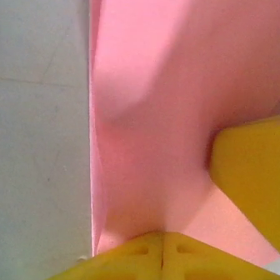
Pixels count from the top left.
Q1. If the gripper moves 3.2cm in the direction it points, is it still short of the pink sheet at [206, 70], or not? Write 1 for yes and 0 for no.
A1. 0

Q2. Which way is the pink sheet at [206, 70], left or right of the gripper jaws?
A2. Right

